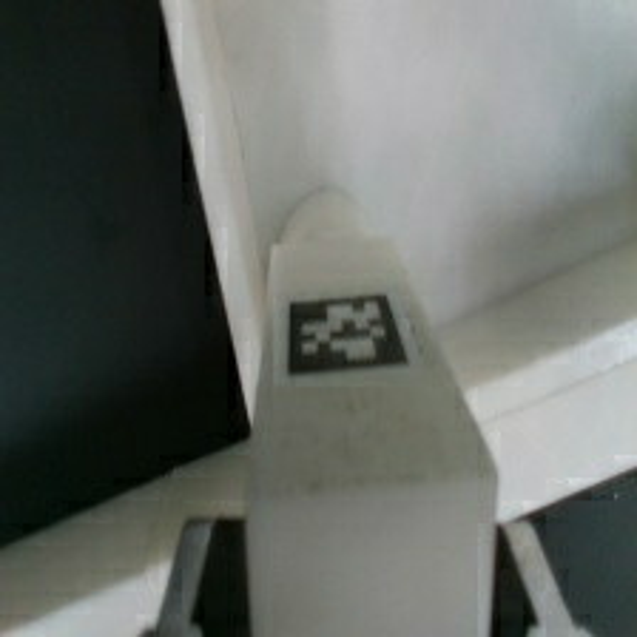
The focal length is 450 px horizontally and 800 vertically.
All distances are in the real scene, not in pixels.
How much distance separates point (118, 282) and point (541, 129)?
134 millimetres

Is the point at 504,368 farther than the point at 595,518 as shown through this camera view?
No

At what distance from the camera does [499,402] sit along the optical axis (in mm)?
127

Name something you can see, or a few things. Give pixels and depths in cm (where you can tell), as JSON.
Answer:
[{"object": "leg", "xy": [354, 399]}, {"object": "slab", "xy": [427, 143], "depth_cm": 13.7}]

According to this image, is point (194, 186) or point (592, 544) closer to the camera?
point (194, 186)

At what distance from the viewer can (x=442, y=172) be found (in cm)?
13.9

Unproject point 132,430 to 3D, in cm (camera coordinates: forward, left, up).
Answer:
(15.4, 6.5, -2.3)

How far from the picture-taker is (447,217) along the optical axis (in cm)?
14.2

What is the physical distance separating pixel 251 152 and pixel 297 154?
14 mm

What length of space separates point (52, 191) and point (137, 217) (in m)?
0.025

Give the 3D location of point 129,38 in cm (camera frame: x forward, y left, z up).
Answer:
(12.8, 5.5, 4.4)

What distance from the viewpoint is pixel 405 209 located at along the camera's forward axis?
0.141 metres

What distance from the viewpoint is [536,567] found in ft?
0.276

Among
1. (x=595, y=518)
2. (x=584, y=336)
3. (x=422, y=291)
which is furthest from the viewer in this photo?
(x=595, y=518)

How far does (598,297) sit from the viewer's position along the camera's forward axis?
0.441 ft

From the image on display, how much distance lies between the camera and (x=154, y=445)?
156 millimetres

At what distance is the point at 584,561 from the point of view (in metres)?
0.173

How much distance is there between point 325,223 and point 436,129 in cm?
3.9
